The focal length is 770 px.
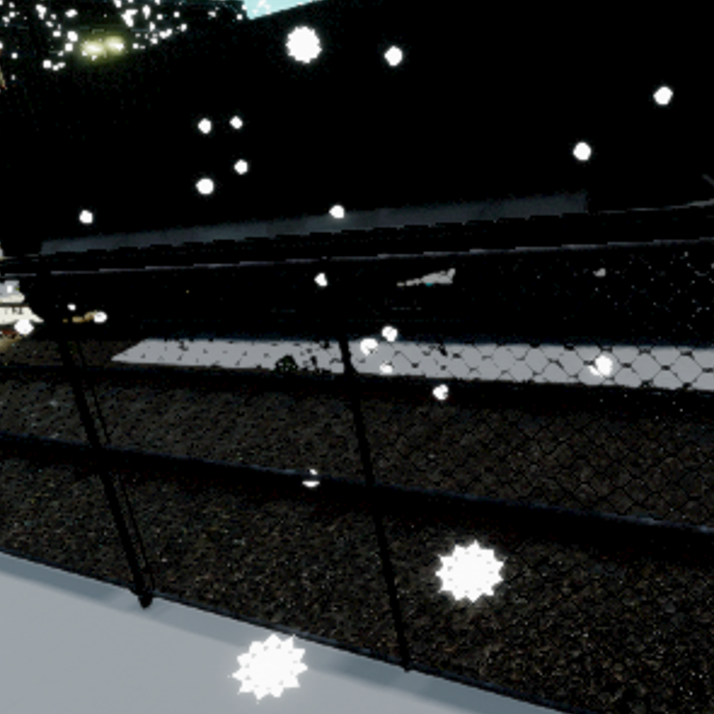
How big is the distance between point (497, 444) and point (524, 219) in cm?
312

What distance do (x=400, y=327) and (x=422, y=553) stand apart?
19.2ft

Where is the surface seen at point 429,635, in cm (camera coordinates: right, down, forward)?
(41, 153, 410)

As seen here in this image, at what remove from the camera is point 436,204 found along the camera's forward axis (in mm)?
9162

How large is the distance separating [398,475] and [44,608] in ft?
8.48

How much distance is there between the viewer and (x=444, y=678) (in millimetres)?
3651

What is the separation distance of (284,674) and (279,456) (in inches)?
215

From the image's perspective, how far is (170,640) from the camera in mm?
4701

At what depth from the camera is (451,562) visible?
1.76 metres

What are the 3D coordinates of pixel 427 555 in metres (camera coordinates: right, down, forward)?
(0.46, 1.26, 4.74)

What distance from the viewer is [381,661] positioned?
13.3 feet

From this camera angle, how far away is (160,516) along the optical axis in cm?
619

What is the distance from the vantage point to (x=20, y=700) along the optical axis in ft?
14.5

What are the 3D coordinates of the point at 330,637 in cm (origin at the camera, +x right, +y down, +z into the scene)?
(-12, 160, 432)

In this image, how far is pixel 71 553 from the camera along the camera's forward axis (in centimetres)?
607

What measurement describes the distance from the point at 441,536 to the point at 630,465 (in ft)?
5.10

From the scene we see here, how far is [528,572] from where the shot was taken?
4.31 meters

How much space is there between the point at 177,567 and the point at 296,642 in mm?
1381
